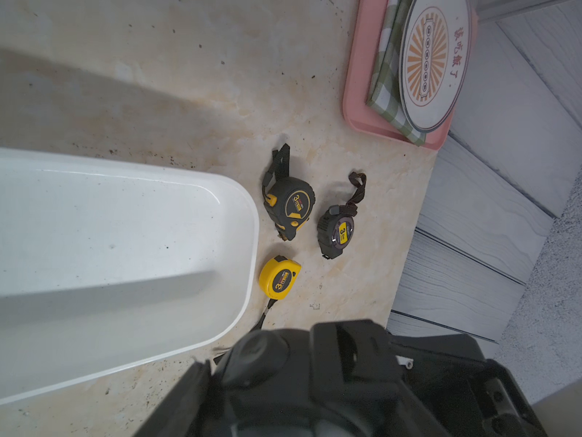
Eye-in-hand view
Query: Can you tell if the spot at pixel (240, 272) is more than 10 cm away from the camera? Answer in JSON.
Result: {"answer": true}
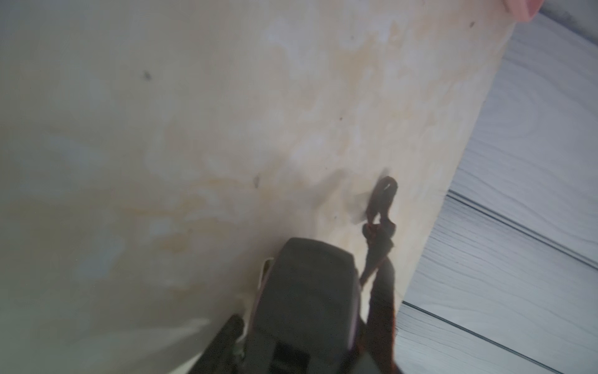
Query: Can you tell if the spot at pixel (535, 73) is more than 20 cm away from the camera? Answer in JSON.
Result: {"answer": true}
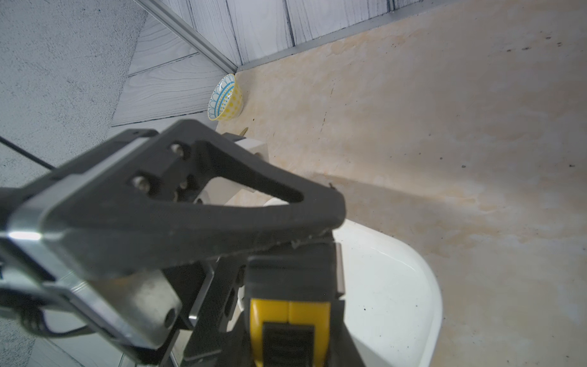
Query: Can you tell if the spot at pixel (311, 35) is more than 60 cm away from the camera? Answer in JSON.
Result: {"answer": false}
